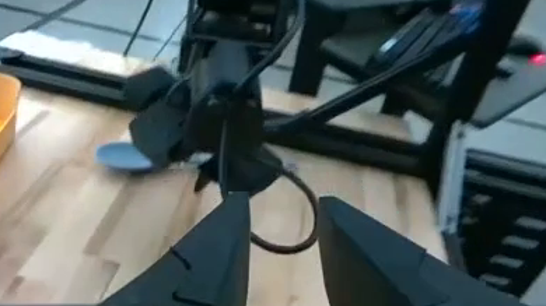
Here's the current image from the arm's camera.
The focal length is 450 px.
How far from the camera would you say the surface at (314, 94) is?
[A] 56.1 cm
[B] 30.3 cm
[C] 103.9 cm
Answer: [C]
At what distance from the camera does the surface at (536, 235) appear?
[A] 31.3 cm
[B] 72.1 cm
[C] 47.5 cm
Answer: [B]
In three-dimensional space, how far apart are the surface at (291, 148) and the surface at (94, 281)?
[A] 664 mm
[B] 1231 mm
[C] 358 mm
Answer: [C]
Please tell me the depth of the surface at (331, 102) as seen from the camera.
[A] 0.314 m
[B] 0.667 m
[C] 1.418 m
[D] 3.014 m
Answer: [B]
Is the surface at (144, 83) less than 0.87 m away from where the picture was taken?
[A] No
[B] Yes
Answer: [B]
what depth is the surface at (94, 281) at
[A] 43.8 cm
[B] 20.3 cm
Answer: [A]
